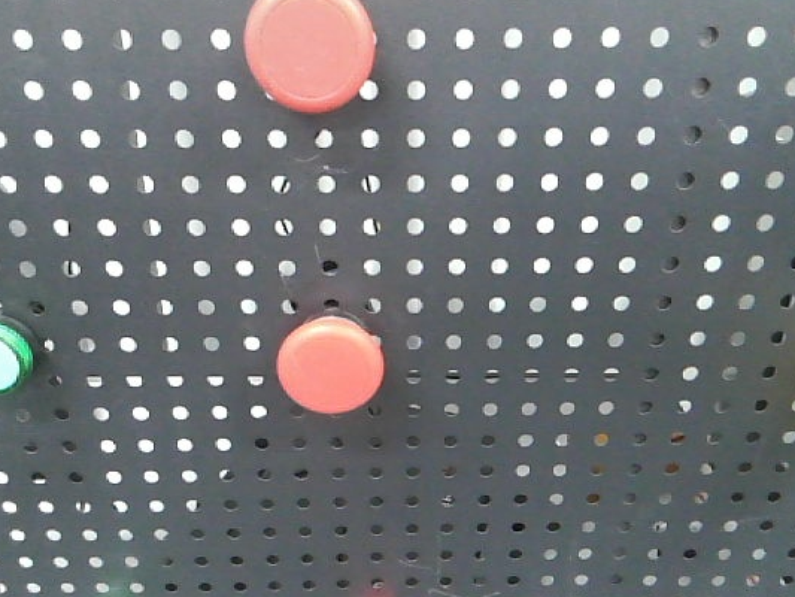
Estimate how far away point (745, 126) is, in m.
0.253
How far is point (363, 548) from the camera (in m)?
0.333
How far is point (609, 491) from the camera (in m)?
0.322
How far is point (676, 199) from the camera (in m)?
0.264
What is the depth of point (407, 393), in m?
0.297
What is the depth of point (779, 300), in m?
0.282
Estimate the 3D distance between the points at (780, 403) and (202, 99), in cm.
25.5
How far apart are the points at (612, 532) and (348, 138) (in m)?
0.210
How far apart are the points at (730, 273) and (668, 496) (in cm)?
10.5
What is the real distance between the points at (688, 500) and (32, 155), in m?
0.298
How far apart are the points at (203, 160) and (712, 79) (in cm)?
17.5
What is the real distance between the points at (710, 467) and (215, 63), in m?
0.256
